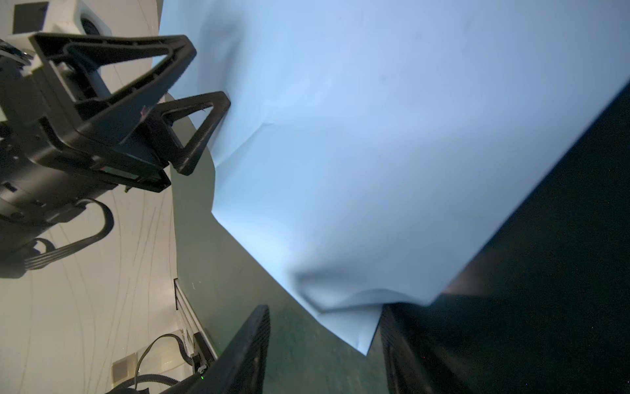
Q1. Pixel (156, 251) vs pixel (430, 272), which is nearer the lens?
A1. Pixel (430, 272)

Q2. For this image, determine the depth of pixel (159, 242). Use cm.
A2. 52.1 cm

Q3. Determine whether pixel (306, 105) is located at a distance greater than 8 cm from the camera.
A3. Yes

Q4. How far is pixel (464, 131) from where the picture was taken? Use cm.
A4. 6.5 cm

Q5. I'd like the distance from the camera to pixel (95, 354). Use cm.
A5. 48.1 cm

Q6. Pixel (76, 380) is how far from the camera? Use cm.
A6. 47.1 cm

